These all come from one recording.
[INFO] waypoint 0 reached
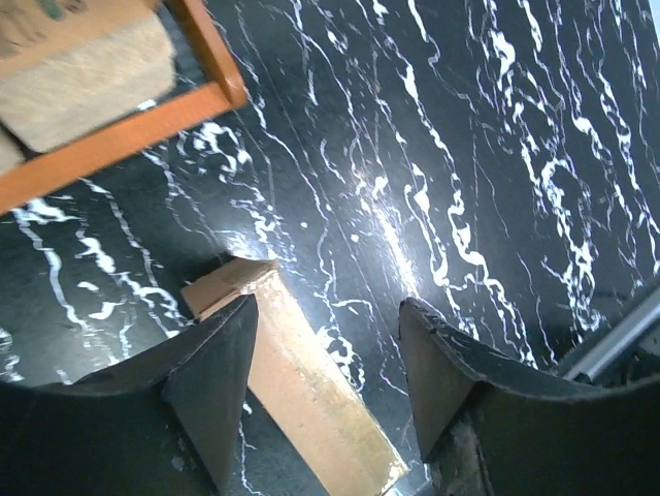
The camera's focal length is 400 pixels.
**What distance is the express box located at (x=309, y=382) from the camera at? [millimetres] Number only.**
249

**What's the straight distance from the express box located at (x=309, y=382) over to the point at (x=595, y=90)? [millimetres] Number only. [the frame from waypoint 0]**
483

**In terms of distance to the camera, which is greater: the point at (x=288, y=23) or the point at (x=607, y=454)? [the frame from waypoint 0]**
point at (x=288, y=23)

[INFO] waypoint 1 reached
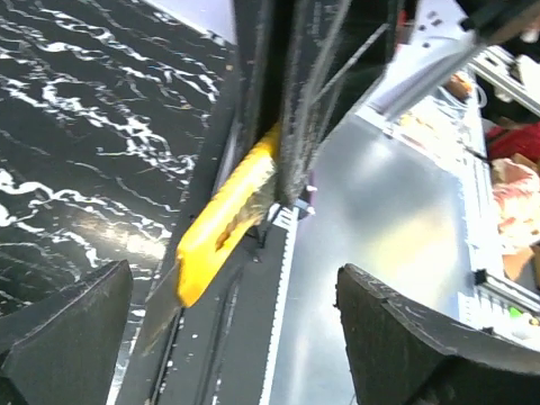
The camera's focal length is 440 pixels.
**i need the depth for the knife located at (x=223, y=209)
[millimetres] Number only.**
138

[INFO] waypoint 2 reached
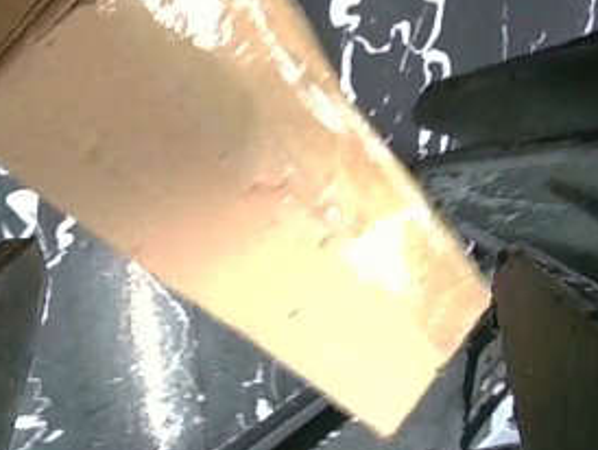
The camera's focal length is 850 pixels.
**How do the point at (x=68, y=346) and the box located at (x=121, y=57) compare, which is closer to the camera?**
box located at (x=121, y=57)

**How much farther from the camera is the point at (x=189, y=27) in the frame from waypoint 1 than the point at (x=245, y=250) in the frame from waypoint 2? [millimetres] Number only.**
572

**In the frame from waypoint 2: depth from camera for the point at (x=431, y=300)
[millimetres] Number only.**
226

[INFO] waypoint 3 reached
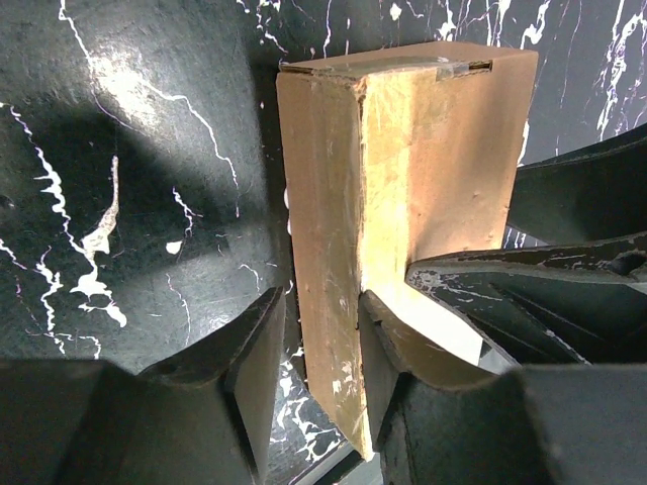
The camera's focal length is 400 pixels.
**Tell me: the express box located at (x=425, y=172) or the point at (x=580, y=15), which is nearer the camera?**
express box located at (x=425, y=172)

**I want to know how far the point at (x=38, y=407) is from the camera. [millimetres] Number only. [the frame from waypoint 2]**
278

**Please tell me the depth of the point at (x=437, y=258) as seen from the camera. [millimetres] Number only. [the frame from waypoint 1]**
793

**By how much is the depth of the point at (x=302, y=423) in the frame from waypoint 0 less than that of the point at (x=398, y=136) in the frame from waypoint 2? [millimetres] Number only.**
106

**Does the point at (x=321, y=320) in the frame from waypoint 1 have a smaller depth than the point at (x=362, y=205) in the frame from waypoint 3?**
no

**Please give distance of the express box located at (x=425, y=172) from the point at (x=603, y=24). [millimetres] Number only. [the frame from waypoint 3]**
245

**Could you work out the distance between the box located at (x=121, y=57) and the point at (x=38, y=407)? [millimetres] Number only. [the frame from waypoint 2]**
183

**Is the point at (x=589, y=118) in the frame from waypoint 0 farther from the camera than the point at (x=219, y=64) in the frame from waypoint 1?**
no

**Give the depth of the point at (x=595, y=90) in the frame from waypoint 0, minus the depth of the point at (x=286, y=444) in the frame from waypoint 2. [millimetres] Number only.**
64

